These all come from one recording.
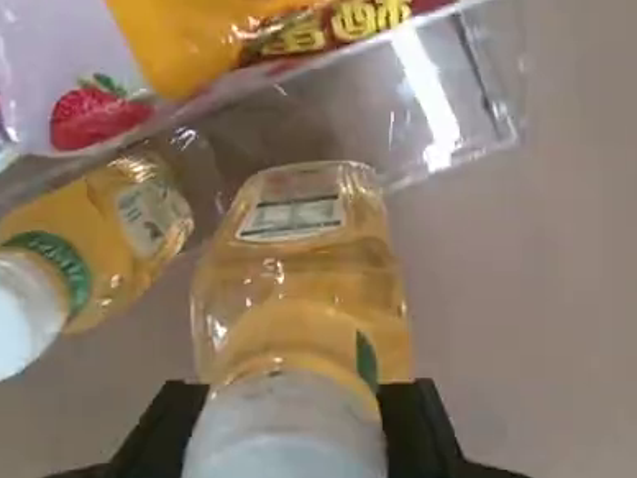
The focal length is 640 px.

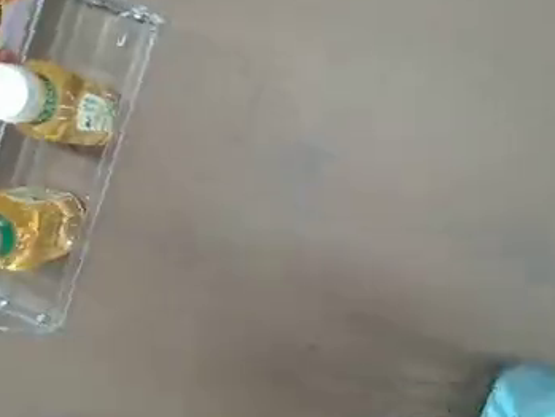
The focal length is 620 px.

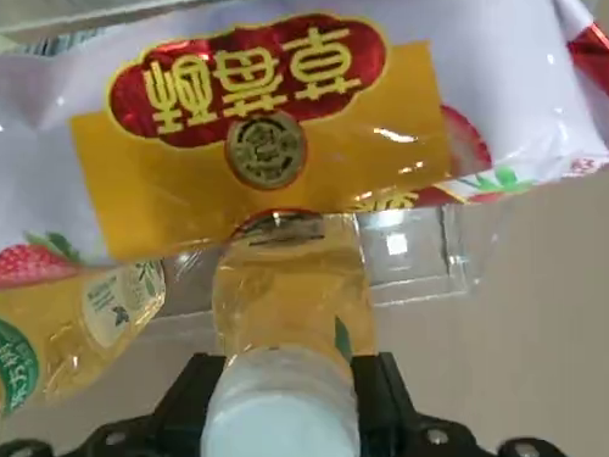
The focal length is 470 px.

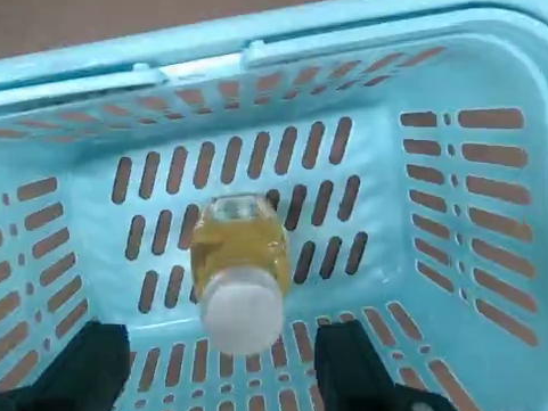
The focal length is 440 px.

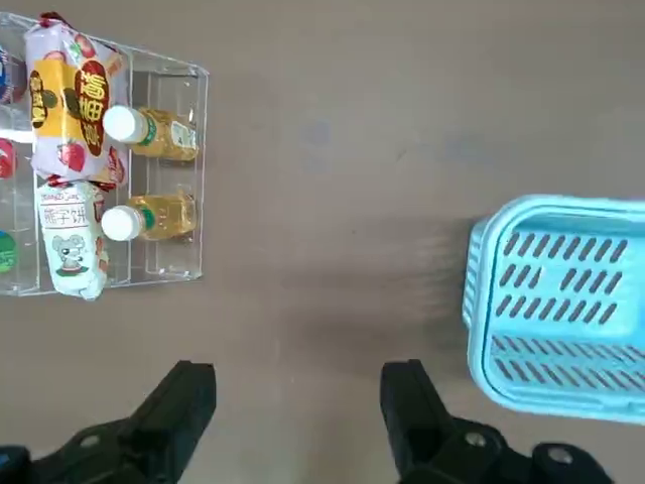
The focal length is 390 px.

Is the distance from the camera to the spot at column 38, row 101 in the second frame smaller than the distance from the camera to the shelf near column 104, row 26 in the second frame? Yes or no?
yes
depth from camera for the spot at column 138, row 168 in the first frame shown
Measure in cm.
About 32.0 centimeters from the camera.
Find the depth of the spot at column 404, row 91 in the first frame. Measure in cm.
The spot at column 404, row 91 in the first frame sits about 33.9 centimeters away.
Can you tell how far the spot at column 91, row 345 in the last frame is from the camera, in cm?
Its depth is about 64.8 centimeters.
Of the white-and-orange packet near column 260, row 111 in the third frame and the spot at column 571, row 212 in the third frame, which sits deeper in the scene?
It's the spot at column 571, row 212 in the third frame.
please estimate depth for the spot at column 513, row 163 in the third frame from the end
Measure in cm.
Somewhere near 10.9 centimeters.
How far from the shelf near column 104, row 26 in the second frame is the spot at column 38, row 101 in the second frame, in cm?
It comes to 16.2 centimeters.
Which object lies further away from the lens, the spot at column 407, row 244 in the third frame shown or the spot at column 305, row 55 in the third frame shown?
The spot at column 407, row 244 in the third frame shown.
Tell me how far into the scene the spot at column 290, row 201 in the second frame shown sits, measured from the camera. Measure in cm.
57.2 centimeters from the camera.
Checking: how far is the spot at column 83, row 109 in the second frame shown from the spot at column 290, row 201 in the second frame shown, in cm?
Best guess: 19.7 centimeters.
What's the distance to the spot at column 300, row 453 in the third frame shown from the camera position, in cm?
Depth: 10.5 centimeters.
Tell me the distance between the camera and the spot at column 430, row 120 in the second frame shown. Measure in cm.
Around 55.7 centimeters.
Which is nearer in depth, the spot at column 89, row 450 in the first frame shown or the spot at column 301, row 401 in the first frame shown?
I'd say the spot at column 301, row 401 in the first frame shown.
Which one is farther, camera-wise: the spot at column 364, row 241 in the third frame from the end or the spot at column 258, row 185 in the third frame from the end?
the spot at column 364, row 241 in the third frame from the end
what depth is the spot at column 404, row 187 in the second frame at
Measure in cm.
56.3 centimeters, roughly.
